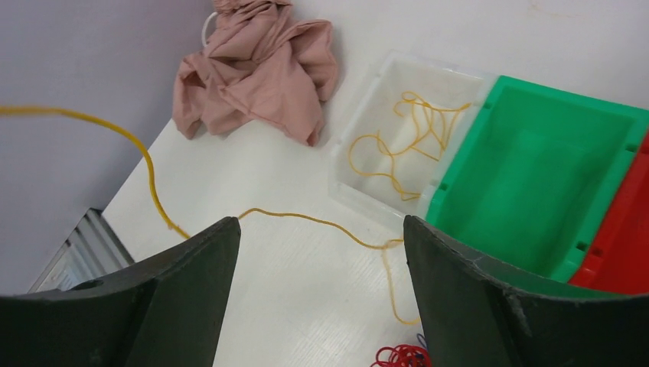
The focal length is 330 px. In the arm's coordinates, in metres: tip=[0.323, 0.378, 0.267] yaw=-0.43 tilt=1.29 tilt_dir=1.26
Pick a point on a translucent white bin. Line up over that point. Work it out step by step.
Translucent white bin: at (451, 86)
Where the gripper would land: (409, 276)
Offset right in the image: about 0.073 m
Offset up in the image: about 0.187 m
Image right, in the arm's axes = (cos(yaw), sin(yaw)) = (cos(-0.43), sin(-0.43)) = (0.909, -0.417)
Image up, in the arm's axes = (-sin(yaw), cos(yaw)) = (0.417, 0.909)
Move = offset right * image right + offset up * image up = 0.073 * (0.909, -0.417) + 0.187 * (0.417, 0.909) = (0.144, 0.140) m
Goal = tip + move = (0.323, 0.378) + (0.144, 0.140) = (0.467, 0.518) m
Length of the move = sqrt(0.144^2 + 0.140^2) = 0.201 m
Already lined up (within 0.02 m)? 0.201 >= 0.02, so no
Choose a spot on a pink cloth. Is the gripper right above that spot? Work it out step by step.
Pink cloth: at (262, 73)
Where the gripper would land: (409, 276)
Offset right in the image: about -0.182 m
Offset up in the image: about 0.301 m
Image right, in the arm's axes = (cos(yaw), sin(yaw)) = (cos(-0.43), sin(-0.43)) = (0.909, -0.417)
Image up, in the arm's axes = (-sin(yaw), cos(yaw)) = (0.417, 0.909)
Move = offset right * image right + offset up * image up = -0.182 * (0.909, -0.417) + 0.301 * (0.417, 0.909) = (-0.040, 0.350) m
Goal = tip + move = (0.323, 0.378) + (-0.040, 0.350) = (0.283, 0.728) m
Length of the move = sqrt((-0.040)^2 + 0.350^2) = 0.352 m
Lined up (within 0.02 m)? 0.352 >= 0.02, so no
